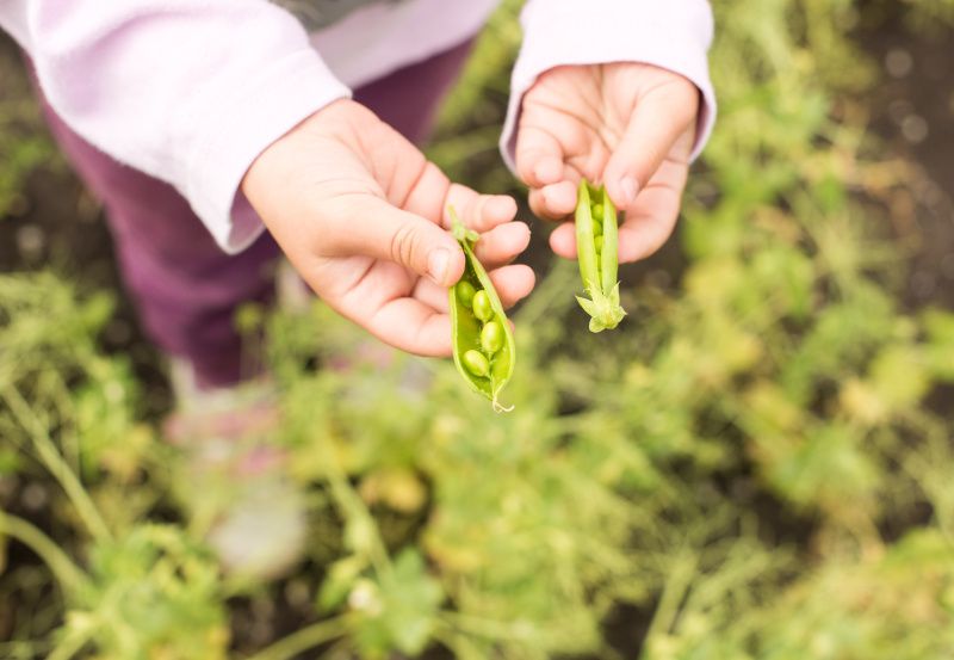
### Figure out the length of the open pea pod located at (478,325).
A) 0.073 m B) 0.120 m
A)

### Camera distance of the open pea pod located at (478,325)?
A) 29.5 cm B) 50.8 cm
B)

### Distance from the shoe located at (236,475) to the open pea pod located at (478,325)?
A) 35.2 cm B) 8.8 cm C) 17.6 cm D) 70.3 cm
A)

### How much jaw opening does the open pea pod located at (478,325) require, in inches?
0.8 in

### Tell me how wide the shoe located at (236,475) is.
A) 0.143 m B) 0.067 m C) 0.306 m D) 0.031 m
B)

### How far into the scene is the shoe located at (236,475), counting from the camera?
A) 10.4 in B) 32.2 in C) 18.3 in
B)

